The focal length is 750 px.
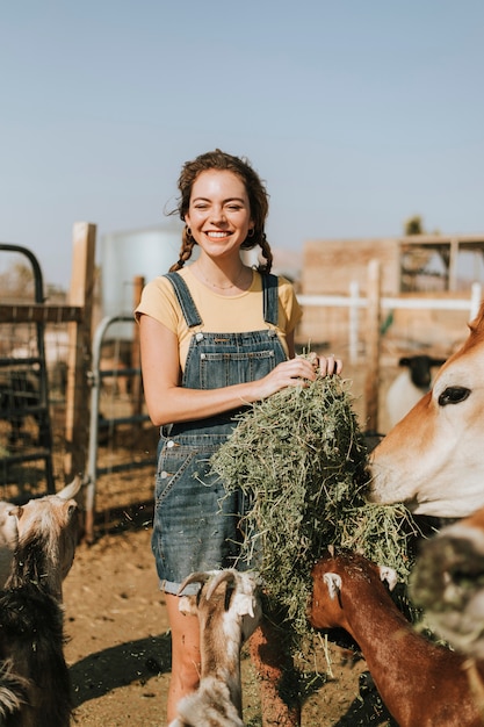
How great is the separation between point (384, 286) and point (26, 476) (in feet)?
79.7

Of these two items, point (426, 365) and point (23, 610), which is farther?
point (426, 365)

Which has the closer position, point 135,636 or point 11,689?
point 11,689

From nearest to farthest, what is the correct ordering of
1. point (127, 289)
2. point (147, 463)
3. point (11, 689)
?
1. point (11, 689)
2. point (147, 463)
3. point (127, 289)

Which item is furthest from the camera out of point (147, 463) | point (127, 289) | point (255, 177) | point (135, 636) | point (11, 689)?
point (127, 289)

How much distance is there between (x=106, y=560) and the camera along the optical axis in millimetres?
6266

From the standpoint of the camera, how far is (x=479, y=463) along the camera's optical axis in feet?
9.58

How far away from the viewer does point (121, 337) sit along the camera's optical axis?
1677 centimetres

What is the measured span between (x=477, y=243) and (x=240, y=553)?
90.8ft

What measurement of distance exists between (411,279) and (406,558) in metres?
30.0

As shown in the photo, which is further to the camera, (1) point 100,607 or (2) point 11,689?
(1) point 100,607

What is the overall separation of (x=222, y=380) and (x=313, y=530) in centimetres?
65

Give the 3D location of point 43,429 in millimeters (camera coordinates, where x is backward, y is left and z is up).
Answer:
(-6590, 1742, -575)

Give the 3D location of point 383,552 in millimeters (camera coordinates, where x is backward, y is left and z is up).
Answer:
(-2848, -537, -715)

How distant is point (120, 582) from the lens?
585 cm

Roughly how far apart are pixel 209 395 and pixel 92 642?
9.40ft

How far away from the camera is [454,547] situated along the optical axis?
136 cm

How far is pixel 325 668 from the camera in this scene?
409cm

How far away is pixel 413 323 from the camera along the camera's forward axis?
2203 centimetres

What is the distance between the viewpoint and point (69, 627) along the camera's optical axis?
5.07 meters

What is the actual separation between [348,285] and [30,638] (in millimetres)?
28380

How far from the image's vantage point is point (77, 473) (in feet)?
21.1

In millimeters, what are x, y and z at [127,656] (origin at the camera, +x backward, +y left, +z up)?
(-4676, 715, -1825)
